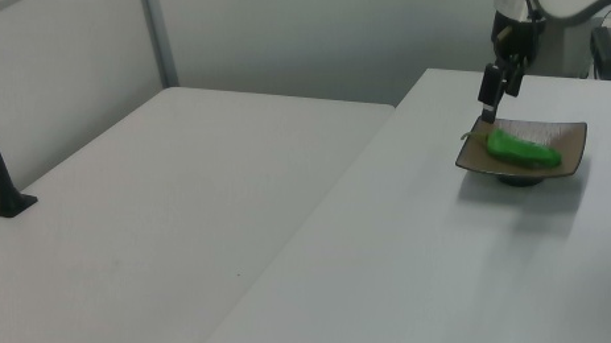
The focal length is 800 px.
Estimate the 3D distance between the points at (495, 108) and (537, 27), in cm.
13.8
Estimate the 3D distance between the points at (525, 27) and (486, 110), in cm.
14.0
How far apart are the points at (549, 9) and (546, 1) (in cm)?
1.1
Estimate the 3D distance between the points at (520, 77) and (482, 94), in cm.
12.1
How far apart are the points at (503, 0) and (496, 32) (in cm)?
5.5
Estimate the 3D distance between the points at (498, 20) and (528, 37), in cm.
5.1
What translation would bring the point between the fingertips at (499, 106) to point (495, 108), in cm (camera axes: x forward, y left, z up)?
-5.3, 1.4, -1.6
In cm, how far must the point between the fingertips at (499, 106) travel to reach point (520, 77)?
5.7
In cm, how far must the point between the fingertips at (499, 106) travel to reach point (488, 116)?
5.8
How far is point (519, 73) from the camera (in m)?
1.290
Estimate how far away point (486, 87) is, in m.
1.200
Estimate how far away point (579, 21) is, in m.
1.013
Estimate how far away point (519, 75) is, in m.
1.293
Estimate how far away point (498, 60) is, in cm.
119.8
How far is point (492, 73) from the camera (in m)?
1.183
